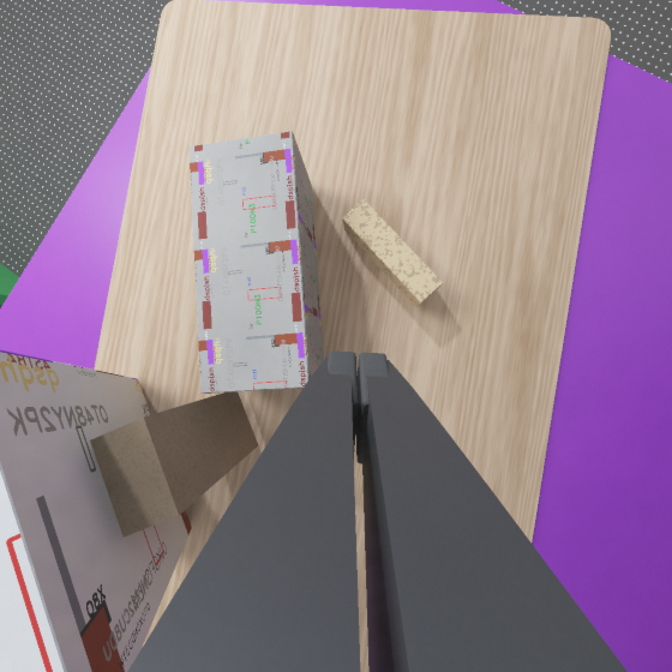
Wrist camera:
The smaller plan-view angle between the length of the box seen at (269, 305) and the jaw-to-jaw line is 83 degrees.
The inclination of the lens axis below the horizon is 83 degrees.
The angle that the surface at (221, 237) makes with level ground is 0 degrees.
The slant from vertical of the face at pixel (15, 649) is 66 degrees.
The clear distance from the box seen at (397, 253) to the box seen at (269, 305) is 0.029 metres.
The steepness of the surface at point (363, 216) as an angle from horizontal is 0 degrees.
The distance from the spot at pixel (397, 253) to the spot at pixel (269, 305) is 0.117 metres.
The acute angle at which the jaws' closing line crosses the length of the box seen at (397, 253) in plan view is 46 degrees.
